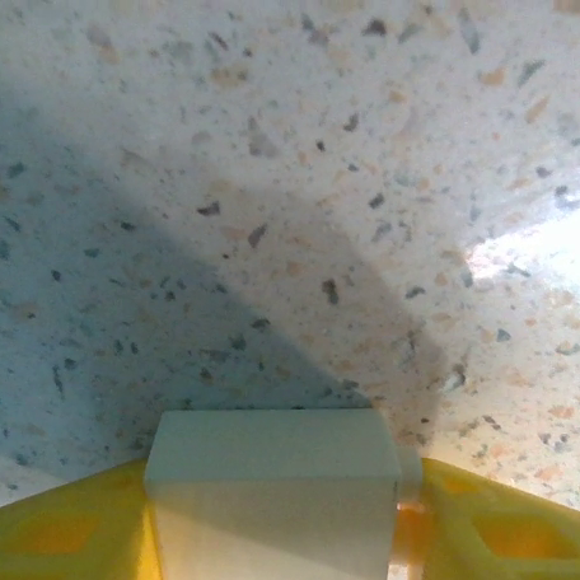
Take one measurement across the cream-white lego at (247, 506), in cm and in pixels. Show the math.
Actual span: about 3.7 cm
Edge pixels: (154, 508), (397, 505)
Span in the image = sqrt((397 - 154)^2 + (508 - 505)^2) = 243 px
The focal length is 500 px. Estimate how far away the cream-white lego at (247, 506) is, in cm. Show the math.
Depth = focal length * actual span / span in the image = 500 * 3.7 / 243 = 7.6 cm
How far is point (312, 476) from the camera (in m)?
0.07
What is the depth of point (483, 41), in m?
0.06
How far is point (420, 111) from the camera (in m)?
0.06
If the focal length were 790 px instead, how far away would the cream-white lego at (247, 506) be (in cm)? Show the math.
Depth = focal length * actual span / span in the image = 790 * 3.7 / 243 = 12.0 cm
